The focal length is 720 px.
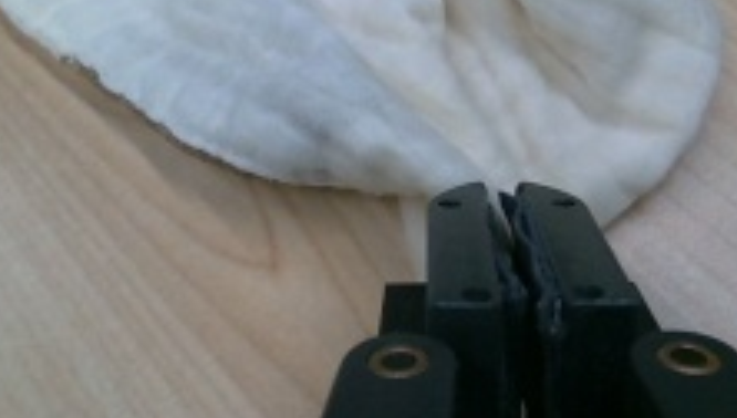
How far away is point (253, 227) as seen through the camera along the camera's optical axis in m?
0.125

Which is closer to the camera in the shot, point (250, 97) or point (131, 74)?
point (250, 97)

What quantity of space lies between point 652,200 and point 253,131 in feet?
0.210

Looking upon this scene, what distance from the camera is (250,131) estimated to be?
11.3 cm

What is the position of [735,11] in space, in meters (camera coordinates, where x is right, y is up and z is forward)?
(0.070, 0.038, 0.131)

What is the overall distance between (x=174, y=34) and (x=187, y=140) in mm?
18

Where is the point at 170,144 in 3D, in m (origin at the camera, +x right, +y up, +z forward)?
(-0.035, 0.012, 0.133)

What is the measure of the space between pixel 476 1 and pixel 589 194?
0.043 meters

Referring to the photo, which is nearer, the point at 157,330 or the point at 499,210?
the point at 499,210

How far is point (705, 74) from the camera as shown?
11.7cm

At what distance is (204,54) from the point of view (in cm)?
12.1

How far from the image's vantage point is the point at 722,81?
123 millimetres

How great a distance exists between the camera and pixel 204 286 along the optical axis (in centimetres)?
12.2

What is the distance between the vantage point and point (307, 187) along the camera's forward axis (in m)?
0.117

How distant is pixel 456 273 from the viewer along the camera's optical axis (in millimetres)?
78

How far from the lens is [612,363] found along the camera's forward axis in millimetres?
71

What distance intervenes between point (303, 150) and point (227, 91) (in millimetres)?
18

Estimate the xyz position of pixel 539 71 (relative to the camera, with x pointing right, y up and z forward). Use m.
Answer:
(0.028, 0.022, 0.114)

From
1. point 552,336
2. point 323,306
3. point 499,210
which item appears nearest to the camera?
point 552,336

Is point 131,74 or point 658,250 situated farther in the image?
point 131,74

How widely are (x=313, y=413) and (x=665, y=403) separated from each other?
64 millimetres

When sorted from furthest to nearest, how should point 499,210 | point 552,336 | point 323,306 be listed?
point 323,306
point 499,210
point 552,336

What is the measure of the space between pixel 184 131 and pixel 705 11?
95mm
